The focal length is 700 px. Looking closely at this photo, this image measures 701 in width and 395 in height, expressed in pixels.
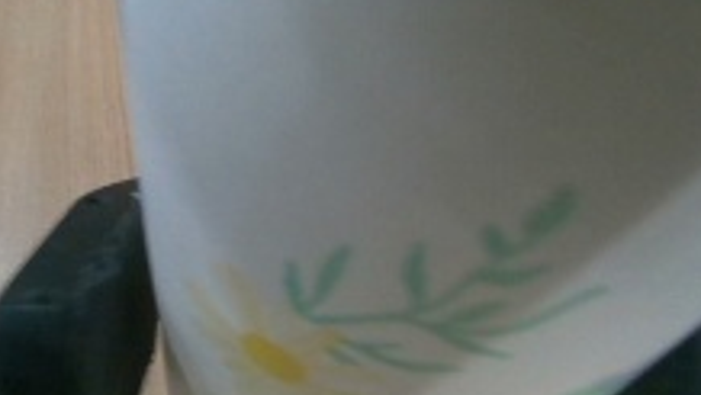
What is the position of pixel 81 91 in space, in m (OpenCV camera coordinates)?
(-0.094, -0.037, 0.238)

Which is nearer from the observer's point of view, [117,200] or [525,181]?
[525,181]

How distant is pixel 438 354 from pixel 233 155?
0.081ft

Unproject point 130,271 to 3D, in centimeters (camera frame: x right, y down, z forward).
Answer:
(-2.5, 0.8, 7.8)

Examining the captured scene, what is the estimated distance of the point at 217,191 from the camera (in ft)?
0.178

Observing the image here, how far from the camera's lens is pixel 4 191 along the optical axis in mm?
215

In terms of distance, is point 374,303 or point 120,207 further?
point 120,207

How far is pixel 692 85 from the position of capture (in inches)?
1.58

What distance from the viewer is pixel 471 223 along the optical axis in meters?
0.049

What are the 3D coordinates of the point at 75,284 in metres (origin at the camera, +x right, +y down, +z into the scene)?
(-0.028, 0.009, 0.070)

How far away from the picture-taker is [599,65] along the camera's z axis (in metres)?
0.040

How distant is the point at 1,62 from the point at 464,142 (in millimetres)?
245

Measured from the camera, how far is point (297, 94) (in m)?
0.045

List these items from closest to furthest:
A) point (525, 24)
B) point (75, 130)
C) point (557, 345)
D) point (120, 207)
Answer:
1. point (525, 24)
2. point (557, 345)
3. point (120, 207)
4. point (75, 130)

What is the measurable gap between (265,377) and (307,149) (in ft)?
0.096

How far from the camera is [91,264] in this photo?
74 millimetres

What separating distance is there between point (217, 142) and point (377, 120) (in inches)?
0.52

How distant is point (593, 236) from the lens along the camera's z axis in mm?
49

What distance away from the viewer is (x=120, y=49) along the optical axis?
0.249 metres

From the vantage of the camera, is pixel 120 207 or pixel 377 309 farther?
pixel 120 207

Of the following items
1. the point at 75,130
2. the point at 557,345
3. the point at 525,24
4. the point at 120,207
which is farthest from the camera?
the point at 75,130

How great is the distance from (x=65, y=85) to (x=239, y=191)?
8.35 inches
